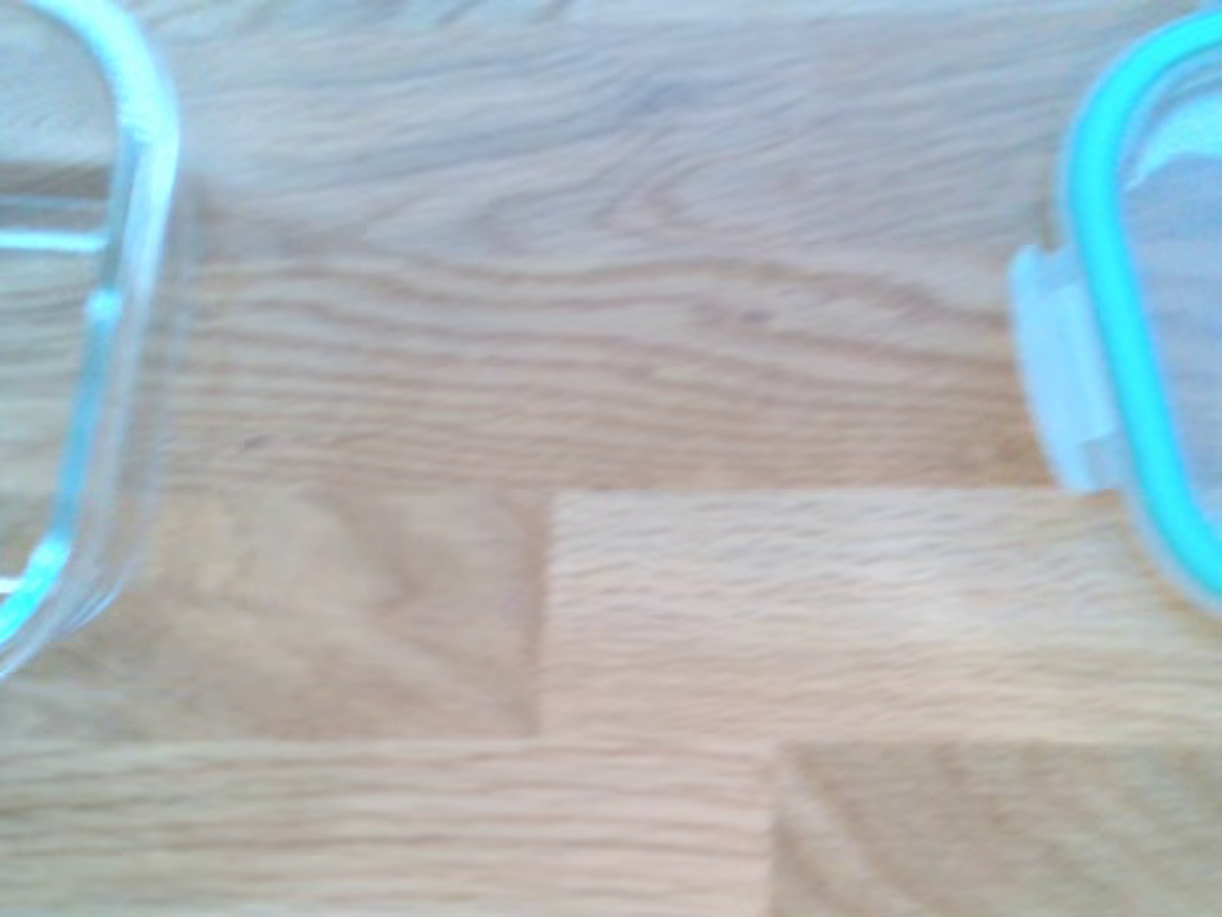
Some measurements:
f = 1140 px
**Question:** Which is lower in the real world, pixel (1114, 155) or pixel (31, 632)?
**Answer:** Pixel (1114, 155) is lower.

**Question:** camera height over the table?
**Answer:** The camera is at 9.6 inches.

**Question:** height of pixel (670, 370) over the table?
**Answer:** Its height is 0.0 inches.

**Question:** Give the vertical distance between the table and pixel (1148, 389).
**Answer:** It's 0.6 inches up.

